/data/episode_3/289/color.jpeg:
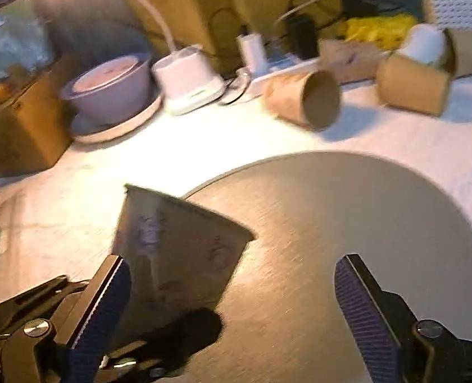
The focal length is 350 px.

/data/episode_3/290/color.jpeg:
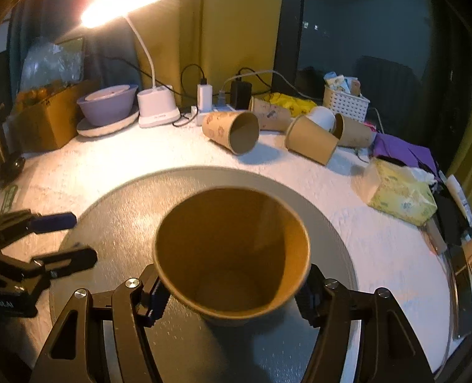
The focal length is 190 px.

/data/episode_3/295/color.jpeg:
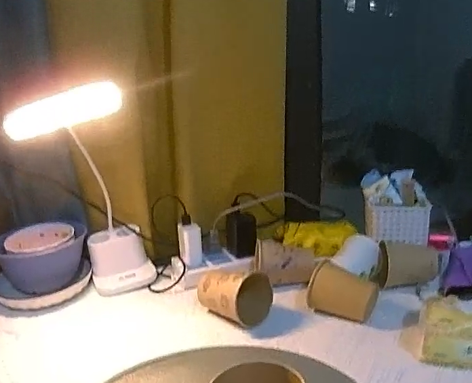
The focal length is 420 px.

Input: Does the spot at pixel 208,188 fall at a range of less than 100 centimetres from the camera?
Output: yes
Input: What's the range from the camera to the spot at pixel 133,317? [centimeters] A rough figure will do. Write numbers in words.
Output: fifty-four centimetres
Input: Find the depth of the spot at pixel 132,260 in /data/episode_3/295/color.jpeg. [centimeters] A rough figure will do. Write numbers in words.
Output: sixty-five centimetres
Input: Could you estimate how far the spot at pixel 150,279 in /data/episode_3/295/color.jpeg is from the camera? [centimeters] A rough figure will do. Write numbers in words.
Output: sixty-four centimetres
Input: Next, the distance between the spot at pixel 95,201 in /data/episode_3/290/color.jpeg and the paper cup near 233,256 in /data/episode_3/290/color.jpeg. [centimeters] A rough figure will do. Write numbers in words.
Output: twenty centimetres
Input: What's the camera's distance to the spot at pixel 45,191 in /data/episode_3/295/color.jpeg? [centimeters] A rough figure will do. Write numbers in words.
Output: sixty-eight centimetres
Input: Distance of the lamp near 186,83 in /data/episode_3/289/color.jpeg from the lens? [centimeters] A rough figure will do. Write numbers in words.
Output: fifty-four centimetres
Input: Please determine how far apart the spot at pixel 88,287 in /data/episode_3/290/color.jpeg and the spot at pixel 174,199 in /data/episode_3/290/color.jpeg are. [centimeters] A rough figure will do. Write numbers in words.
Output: fourteen centimetres
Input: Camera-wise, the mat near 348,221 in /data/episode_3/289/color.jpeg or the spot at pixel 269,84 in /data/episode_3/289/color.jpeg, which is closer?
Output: the mat near 348,221 in /data/episode_3/289/color.jpeg
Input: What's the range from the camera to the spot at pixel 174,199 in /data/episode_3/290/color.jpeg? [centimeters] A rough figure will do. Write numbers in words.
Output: twenty-two centimetres
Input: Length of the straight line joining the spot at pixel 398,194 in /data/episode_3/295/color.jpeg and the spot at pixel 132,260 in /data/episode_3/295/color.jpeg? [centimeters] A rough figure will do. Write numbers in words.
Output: forty-four centimetres
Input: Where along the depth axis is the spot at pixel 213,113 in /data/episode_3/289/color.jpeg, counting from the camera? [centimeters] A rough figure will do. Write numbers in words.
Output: fifty centimetres
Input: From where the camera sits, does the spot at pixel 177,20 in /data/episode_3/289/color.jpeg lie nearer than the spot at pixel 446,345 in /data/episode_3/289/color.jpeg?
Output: no
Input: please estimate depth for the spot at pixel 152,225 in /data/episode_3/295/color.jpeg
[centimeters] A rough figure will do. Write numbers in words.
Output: sixty-nine centimetres
